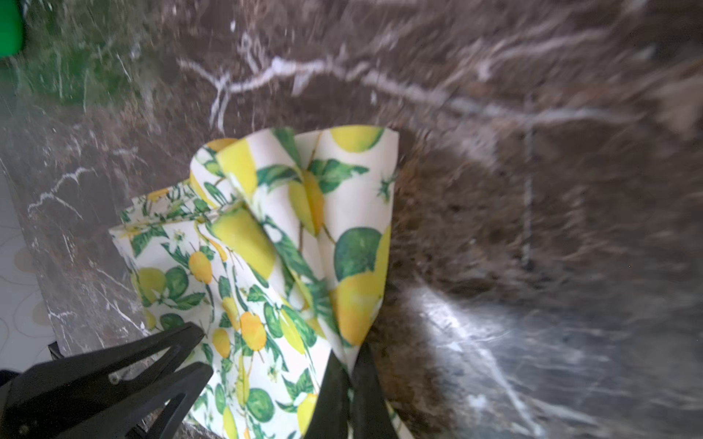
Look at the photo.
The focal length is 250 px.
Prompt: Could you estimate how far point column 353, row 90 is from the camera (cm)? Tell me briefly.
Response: I'd estimate 11.3 cm.

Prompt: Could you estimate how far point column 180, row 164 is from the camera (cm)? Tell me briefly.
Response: I'd estimate 18.5 cm.

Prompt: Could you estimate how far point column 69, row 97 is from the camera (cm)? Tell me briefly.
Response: I'd estimate 24.8 cm.

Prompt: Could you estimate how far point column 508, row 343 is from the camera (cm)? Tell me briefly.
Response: I'd estimate 10.4 cm.

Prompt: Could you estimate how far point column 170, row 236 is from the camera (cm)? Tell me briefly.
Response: I'd estimate 16.5 cm.

